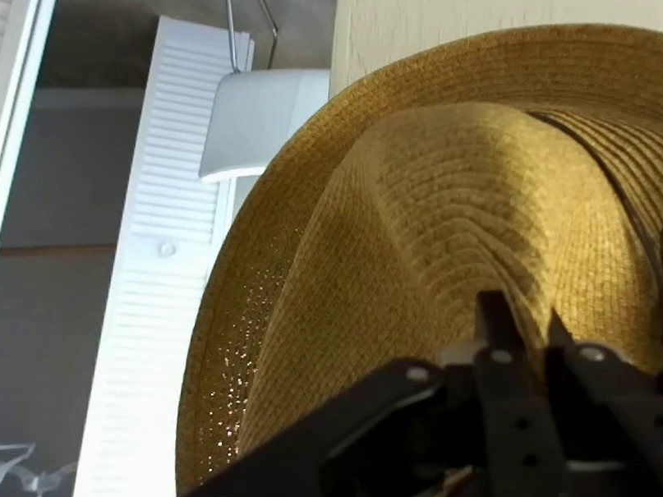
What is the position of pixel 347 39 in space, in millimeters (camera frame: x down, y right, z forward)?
(-165, 14, 477)

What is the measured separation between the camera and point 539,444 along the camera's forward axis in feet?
0.291

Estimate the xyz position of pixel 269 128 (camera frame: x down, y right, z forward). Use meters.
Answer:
(-0.294, -0.149, 1.510)

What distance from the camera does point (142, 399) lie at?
1.847 m

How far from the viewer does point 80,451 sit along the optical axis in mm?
1779

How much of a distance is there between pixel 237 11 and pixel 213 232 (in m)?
0.764

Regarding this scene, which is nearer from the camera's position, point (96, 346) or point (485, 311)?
point (485, 311)

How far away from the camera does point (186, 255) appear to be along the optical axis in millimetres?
2000

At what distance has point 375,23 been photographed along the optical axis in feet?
1.561

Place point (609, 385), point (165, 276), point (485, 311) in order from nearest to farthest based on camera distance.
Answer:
1. point (609, 385)
2. point (485, 311)
3. point (165, 276)

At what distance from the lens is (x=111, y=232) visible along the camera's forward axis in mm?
2176

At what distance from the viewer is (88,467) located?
1.765 m

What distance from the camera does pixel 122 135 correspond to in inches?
90.73

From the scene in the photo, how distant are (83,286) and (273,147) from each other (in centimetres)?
100.1

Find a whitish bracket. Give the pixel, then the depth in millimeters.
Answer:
(265,117), 1529 millimeters

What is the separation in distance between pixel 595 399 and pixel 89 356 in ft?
6.978

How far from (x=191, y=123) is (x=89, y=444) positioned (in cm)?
104.6
